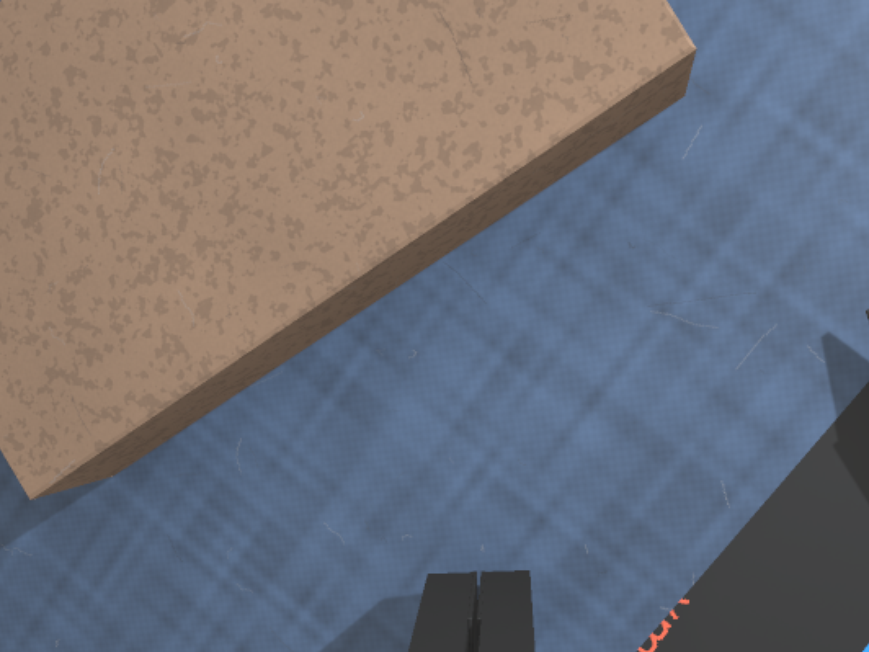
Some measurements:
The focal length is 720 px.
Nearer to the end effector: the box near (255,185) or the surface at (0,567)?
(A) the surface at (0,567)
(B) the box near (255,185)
(B) the box near (255,185)
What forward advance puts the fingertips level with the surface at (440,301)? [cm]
1.4 cm
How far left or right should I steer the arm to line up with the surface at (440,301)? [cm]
1.0 cm left
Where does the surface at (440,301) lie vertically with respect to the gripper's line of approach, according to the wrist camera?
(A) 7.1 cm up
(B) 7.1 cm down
(A) 7.1 cm up
